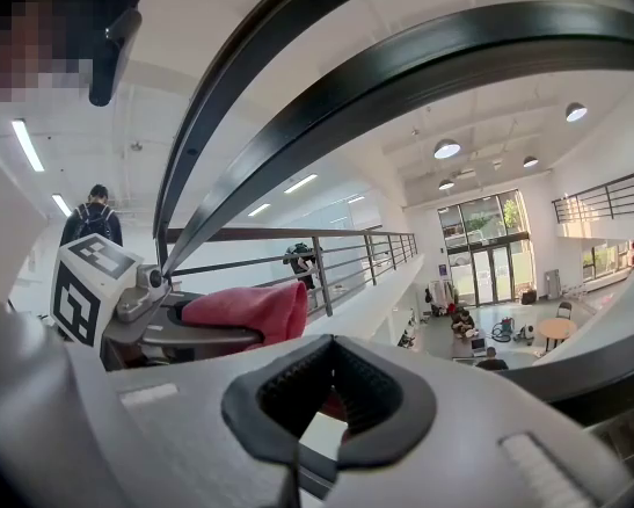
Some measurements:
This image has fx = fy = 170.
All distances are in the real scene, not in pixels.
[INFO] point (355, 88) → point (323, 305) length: 1.64 metres
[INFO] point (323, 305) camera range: 1.61 metres
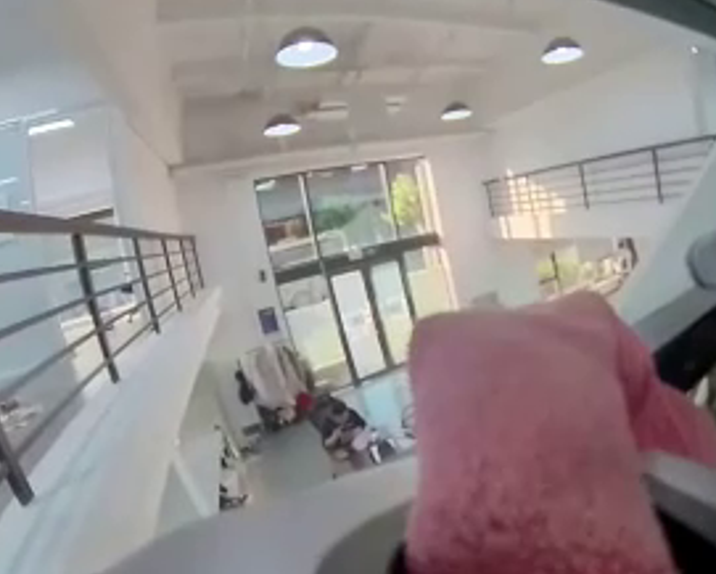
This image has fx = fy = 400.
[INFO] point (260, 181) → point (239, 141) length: 0.78 metres
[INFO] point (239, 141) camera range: 6.64 metres
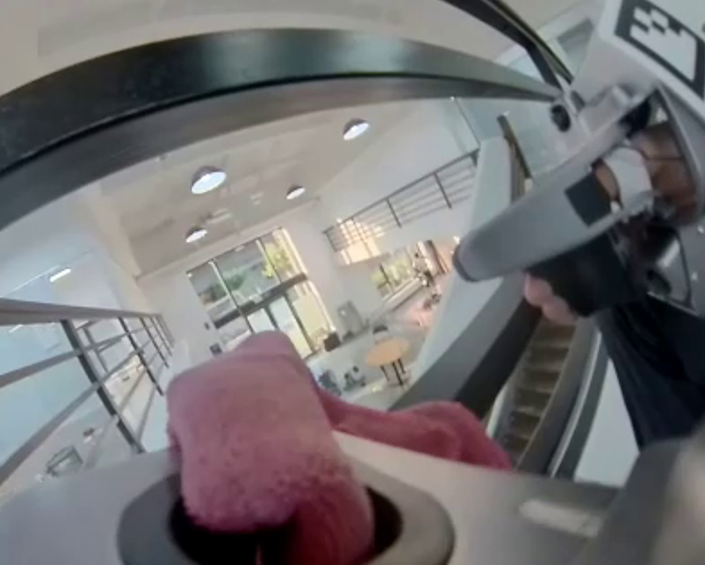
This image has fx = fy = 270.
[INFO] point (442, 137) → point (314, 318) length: 5.15 metres
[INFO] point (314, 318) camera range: 7.15 metres
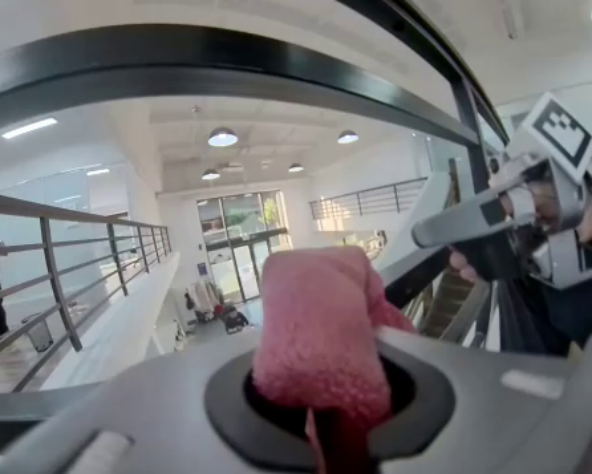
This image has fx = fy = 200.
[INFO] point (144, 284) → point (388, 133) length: 6.38 metres
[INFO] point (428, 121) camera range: 0.19 metres
